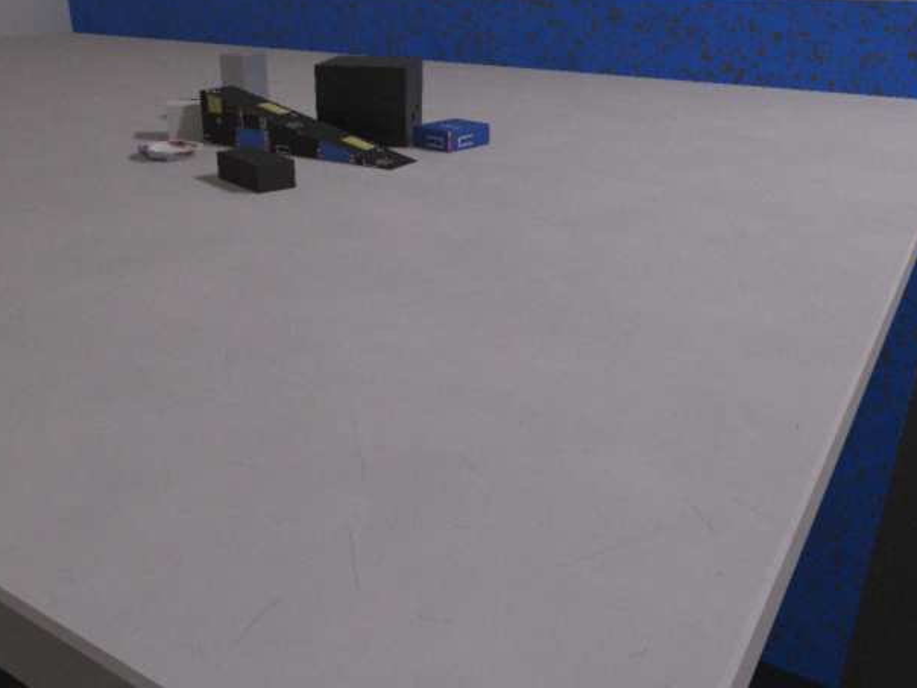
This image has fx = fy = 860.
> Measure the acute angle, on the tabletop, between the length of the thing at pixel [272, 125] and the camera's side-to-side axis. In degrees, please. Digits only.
30
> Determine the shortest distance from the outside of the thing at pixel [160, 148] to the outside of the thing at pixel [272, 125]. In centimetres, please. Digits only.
3
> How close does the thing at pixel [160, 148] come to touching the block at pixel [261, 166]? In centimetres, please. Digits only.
7
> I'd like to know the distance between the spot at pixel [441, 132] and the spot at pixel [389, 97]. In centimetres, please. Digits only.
5
